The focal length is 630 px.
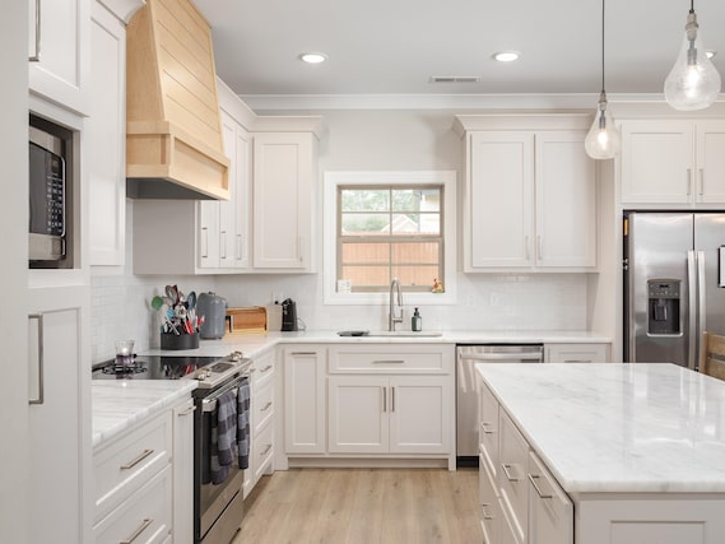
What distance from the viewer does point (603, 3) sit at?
313cm

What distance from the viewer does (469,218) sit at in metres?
4.53

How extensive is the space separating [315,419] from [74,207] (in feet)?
10.1

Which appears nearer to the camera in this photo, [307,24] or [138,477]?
[138,477]

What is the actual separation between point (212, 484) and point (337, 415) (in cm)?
165

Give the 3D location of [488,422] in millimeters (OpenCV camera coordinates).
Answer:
(539, 643, 2689)

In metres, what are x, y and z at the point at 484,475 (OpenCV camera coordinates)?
(0.55, 0.91, 2.80)

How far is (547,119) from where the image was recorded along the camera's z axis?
14.7 feet

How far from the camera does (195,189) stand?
2.92m

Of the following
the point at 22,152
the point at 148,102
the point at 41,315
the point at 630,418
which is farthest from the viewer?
the point at 148,102

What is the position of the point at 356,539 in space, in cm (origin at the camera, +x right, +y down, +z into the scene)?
(-3, 136, 319)

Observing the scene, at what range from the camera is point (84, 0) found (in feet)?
5.11

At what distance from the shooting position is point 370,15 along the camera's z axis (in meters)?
3.30

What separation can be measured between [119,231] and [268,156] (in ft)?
7.03

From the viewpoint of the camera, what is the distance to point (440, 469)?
14.2 ft

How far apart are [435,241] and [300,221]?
3.64 feet

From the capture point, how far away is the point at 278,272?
14.9 feet

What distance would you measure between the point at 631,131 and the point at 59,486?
4025 mm

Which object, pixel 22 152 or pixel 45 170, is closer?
pixel 22 152

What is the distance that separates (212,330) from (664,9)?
3.18 metres

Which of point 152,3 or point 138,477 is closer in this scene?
point 138,477

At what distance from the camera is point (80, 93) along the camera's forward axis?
4.89ft

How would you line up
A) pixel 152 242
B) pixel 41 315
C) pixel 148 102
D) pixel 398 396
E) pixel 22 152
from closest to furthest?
pixel 22 152 → pixel 41 315 → pixel 148 102 → pixel 152 242 → pixel 398 396
